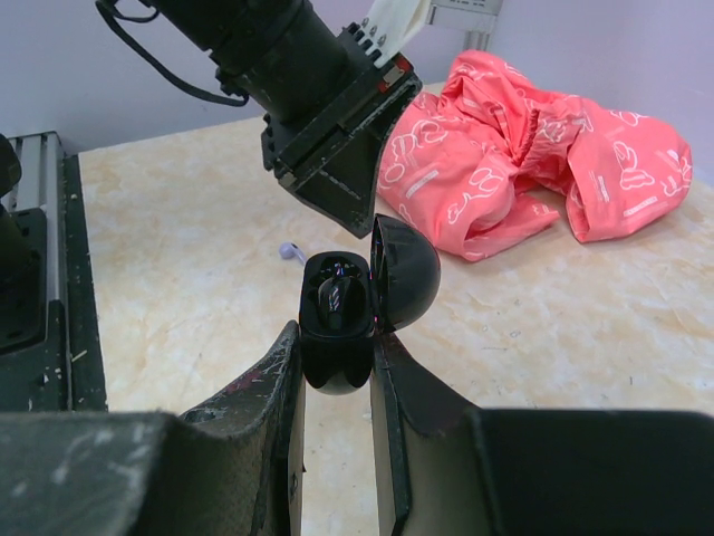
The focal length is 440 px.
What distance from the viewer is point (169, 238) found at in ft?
1.483

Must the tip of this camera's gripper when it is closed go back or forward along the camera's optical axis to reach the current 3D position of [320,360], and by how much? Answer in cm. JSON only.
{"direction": "back", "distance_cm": 3.5}

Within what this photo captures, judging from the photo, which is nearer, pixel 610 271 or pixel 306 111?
pixel 306 111

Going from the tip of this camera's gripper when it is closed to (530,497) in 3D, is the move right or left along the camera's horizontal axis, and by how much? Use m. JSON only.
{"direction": "right", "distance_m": 0.016}

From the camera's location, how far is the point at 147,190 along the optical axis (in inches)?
20.34

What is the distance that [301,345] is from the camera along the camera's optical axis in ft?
0.393

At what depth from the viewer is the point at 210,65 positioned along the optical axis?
65.1 cm

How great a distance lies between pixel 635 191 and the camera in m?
0.458

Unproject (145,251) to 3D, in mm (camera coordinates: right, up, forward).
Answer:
(-212, 20, 437)

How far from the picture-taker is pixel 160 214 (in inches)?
18.99

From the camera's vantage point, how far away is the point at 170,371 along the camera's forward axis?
1.102ft

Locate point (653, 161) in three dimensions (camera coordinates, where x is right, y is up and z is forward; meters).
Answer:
(0.321, 0.120, 0.469)

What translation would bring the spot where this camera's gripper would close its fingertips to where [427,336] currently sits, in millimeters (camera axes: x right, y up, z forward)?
(63, -34, 215)

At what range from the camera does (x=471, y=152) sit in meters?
0.443

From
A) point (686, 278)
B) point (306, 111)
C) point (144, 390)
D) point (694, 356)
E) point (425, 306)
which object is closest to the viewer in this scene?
point (425, 306)

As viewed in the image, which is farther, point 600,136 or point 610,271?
point 600,136

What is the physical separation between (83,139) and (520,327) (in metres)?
0.654

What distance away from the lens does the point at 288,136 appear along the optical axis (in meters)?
0.242

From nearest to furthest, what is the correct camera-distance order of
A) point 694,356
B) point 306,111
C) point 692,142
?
point 306,111 < point 694,356 < point 692,142

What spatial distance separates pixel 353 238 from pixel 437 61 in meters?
0.552

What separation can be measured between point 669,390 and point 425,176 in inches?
10.86

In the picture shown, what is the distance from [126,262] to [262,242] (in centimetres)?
13.2

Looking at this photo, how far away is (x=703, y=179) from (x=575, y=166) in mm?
246

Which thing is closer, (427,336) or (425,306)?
(425,306)

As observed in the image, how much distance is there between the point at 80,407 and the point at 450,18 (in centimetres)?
35.4

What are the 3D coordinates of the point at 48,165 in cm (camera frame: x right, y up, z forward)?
(-39.6, 13.6, 55.5)

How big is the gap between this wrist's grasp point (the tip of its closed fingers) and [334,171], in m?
0.146
